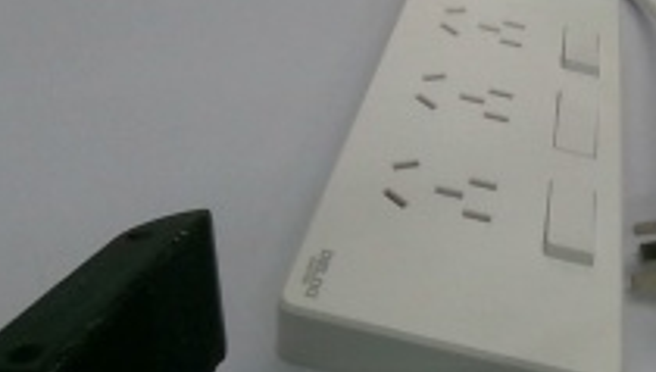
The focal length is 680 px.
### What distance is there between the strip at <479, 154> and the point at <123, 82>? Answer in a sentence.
The segment joining the strip at <479, 154> and the point at <123, 82> has a length of 5.2 in.

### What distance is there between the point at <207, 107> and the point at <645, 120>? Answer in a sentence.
The segment joining the point at <207, 107> and the point at <645, 120> has a length of 6.6 in.

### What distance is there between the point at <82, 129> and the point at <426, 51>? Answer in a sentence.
The segment joining the point at <82, 129> and the point at <426, 51> has a length of 4.6 in.

